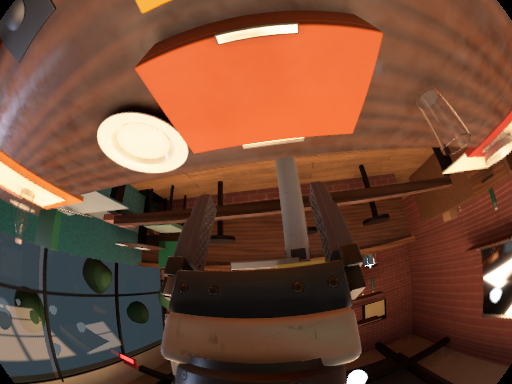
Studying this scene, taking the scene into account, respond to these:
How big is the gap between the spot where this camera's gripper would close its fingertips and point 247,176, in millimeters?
1968

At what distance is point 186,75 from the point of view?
0.128 metres

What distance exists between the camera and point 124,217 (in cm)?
98.7

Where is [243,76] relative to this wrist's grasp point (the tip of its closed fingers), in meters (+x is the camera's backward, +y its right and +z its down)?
(-0.006, -0.014, -0.101)

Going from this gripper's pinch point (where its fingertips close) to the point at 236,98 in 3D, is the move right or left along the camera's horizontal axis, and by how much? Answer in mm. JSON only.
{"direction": "left", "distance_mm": 21}

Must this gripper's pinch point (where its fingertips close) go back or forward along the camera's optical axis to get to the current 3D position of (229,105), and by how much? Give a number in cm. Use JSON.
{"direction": "forward", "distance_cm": 3.5}

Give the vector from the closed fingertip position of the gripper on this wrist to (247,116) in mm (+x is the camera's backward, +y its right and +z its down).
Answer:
(-50, -12, -81)

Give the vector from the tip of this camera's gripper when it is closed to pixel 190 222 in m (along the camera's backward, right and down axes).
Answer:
(0.023, -0.043, 0.015)

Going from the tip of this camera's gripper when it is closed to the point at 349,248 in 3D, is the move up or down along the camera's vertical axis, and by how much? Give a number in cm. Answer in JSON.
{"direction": "down", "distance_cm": 2.3}

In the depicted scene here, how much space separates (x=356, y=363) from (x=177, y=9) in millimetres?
4798

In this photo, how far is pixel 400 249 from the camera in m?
3.361

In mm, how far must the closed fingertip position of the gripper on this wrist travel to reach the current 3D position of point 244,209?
765

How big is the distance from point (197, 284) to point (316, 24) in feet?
0.573

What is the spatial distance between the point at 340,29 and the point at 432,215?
3040 millimetres

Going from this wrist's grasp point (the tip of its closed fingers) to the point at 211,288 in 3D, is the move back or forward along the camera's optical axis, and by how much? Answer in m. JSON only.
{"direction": "back", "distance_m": 0.068}

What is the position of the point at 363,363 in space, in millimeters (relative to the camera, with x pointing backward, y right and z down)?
(-2154, 2191, 3495)

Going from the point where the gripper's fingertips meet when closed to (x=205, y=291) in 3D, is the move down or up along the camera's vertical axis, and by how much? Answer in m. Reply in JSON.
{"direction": "down", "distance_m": 0.034}

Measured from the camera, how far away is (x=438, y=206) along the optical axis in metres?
1.666

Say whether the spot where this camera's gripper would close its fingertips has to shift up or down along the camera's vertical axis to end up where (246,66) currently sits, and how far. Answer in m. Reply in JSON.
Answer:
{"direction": "up", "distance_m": 0.105}

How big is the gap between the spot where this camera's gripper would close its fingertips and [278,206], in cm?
74.8
